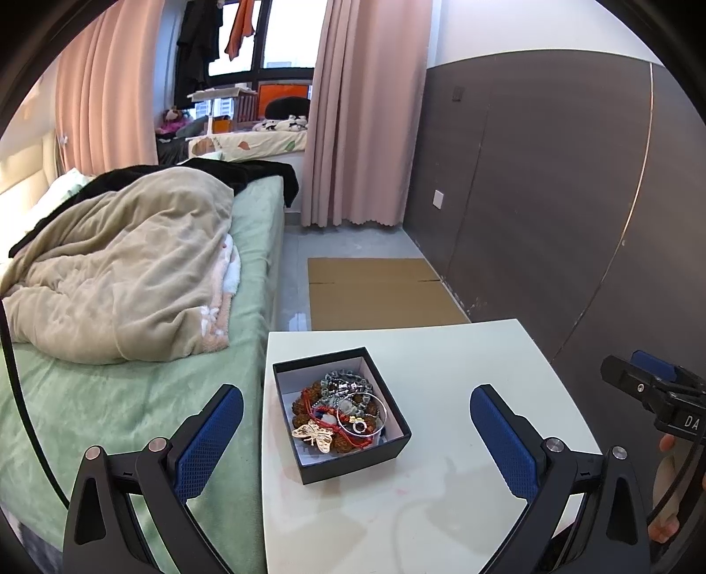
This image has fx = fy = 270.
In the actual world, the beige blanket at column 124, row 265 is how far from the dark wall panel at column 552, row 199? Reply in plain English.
Best guess: 110.8 cm.
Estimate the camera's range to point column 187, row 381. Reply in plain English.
Close to 29.3 cm.
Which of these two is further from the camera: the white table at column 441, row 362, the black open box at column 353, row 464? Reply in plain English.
The white table is more distant.
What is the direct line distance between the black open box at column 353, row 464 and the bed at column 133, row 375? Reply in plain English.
Roughly 31.4 cm in a straight line.
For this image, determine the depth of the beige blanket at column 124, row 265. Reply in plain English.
Roughly 36.1 cm from the viewpoint.
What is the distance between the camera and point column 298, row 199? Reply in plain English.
I'd estimate 156.9 cm.
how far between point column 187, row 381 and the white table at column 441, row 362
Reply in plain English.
Roughly 34.8 cm in a straight line.
